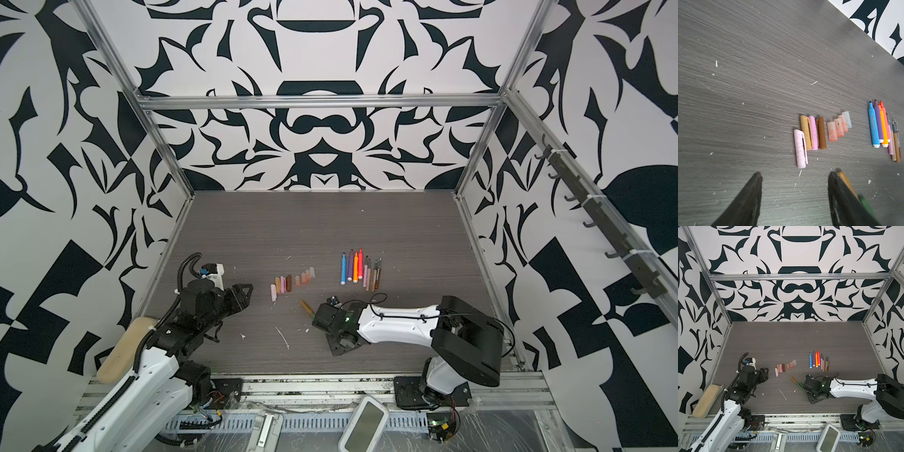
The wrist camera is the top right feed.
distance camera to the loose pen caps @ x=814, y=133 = 23 centimetres
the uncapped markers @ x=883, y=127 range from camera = 35 centimetres
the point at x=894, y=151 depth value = 35 centimetres
